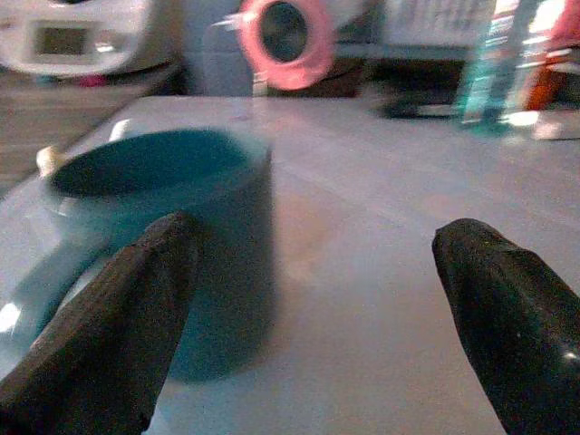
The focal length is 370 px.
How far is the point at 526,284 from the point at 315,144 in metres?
0.384

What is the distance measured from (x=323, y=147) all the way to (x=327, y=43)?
22.3cm

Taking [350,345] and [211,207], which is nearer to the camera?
[211,207]

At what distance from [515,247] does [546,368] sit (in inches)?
1.06

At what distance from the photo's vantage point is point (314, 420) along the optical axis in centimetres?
13.6

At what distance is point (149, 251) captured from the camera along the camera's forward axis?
0.245 feet

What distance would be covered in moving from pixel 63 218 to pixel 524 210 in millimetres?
309

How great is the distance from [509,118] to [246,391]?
461mm

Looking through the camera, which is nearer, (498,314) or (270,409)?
(498,314)

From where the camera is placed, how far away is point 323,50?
0.558 m

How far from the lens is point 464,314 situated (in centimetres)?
8.3

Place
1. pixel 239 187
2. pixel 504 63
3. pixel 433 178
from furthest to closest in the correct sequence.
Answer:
pixel 504 63 > pixel 433 178 > pixel 239 187

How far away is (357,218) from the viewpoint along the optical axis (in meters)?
0.280

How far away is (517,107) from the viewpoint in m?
0.443

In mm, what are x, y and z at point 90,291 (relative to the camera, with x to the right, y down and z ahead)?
(-36, 14, 66)

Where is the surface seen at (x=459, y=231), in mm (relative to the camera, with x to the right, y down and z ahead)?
(42, 5, 92)

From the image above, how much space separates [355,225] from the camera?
0.893 ft

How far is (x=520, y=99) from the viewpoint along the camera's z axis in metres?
0.438

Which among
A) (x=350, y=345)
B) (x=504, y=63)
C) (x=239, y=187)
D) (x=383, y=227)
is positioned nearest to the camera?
(x=239, y=187)

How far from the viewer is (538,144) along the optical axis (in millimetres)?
425

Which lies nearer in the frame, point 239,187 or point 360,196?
point 239,187

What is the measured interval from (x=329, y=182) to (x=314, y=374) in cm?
21.2

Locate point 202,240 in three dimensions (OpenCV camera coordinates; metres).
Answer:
(-0.024, 0.008, 0.103)
